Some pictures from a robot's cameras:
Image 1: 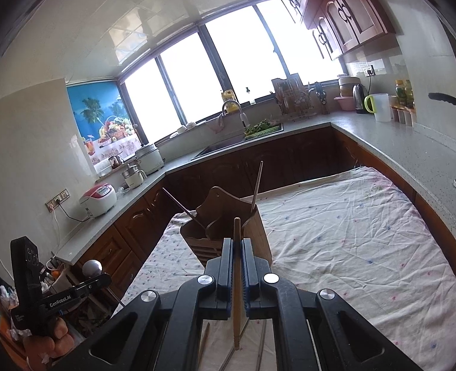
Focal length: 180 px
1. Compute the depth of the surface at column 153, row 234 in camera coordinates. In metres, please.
1.32 m
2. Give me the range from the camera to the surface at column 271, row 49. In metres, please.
1.52 m
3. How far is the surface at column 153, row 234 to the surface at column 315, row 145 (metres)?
1.38 m
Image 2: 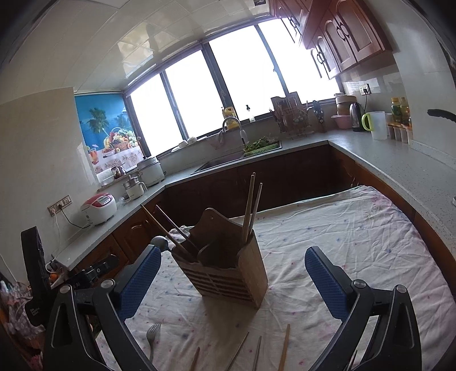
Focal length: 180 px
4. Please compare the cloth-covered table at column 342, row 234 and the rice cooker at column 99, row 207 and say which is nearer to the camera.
The cloth-covered table
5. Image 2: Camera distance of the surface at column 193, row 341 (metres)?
0.24 m
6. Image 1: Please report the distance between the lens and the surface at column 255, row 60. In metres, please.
1.62 m
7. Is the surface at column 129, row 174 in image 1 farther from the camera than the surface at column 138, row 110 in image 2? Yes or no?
No
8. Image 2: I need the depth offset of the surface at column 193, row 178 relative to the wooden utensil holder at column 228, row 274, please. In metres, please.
1.19 m
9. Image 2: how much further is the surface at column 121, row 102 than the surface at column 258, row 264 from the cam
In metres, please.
1.59 m
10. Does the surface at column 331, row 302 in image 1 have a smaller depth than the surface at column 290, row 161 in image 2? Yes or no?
Yes
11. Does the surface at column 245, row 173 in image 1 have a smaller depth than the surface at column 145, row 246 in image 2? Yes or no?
No
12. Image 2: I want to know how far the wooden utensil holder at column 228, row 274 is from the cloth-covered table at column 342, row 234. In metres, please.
0.29 m
